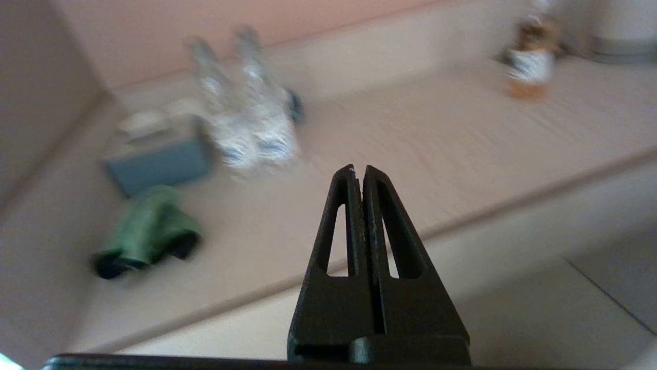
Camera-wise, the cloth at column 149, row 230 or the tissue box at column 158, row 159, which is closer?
cloth
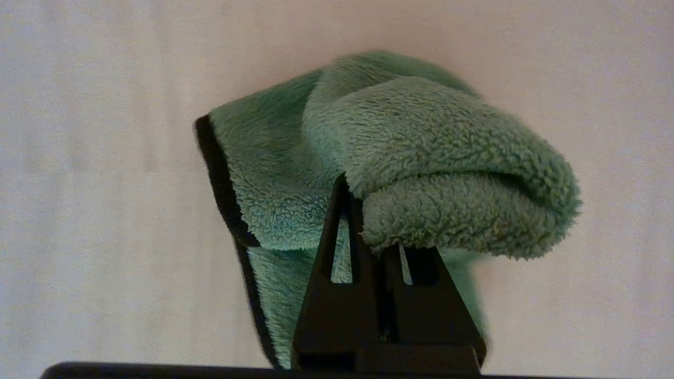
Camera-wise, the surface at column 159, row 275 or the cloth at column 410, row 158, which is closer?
cloth at column 410, row 158
